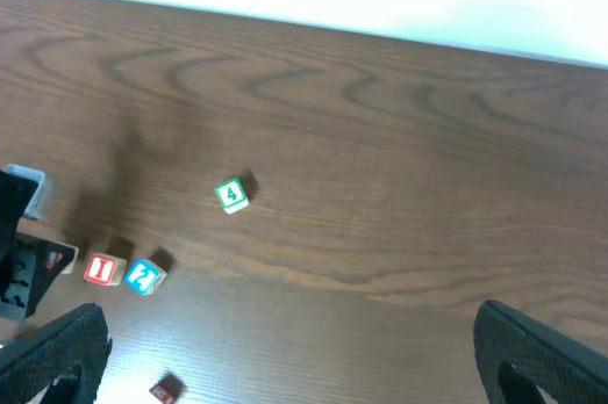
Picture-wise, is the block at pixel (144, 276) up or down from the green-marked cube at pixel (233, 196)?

down

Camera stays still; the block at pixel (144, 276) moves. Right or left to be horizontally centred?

right

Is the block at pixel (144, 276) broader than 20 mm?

yes

